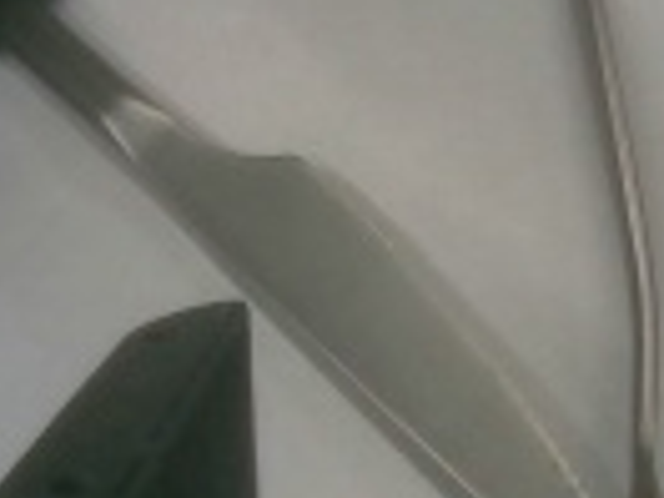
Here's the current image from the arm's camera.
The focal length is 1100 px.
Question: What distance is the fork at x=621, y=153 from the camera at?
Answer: 7.0 inches.

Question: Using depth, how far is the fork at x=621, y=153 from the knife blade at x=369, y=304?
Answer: 1.9 inches.

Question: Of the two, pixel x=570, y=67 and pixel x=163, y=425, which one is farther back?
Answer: Pixel x=570, y=67.

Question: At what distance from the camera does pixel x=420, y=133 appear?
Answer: 7.5 inches.

